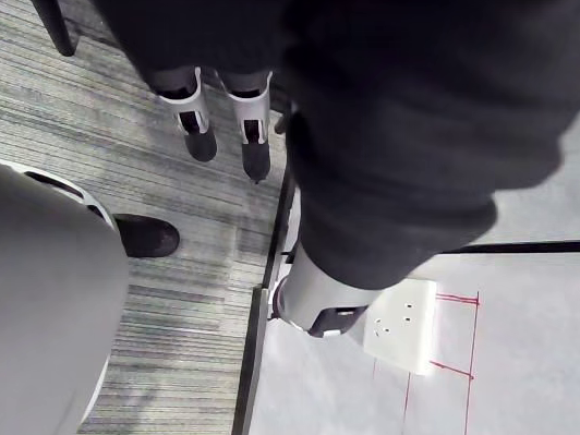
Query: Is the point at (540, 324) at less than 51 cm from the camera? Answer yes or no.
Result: yes
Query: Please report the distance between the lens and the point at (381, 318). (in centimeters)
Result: 35.2
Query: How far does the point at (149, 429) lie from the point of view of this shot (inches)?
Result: 22.5
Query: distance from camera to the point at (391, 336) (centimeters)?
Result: 33.3
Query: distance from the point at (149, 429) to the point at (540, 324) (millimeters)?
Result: 618
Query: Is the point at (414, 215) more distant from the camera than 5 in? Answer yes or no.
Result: no
